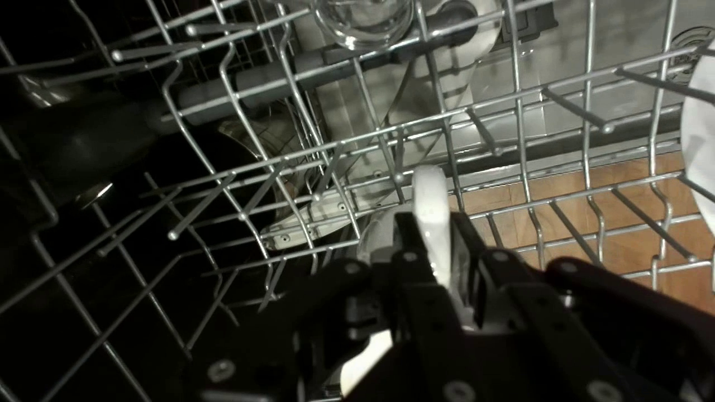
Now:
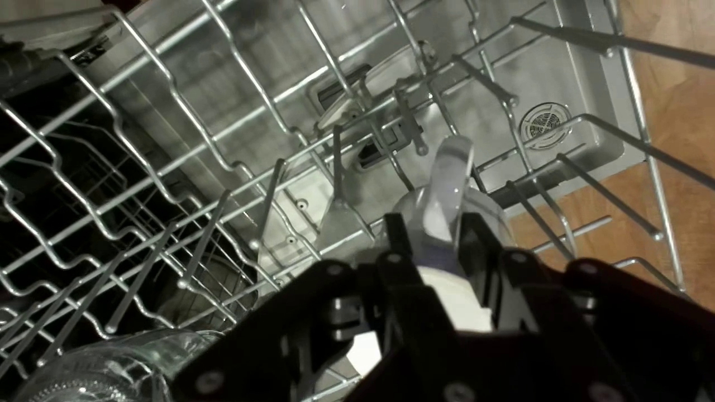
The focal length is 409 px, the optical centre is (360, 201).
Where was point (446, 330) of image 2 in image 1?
on the gripper
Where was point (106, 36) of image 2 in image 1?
out of view
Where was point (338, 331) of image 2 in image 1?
on the gripper
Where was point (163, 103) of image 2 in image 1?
out of view
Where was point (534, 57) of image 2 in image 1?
out of view
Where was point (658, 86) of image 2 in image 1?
out of view
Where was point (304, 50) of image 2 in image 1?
out of view
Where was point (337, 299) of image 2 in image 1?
on the gripper
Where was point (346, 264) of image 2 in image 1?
on the gripper
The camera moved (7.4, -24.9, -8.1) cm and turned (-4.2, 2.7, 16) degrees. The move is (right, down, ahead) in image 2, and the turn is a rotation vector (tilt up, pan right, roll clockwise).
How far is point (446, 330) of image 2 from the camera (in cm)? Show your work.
Match in image 1: it moves with the camera, so can't triangulate
Depth by eye ≈ 8.8 cm
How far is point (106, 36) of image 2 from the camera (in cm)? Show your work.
Match in image 1: out of view, so can't triangulate
Depth by eye ≈ 61.7 cm
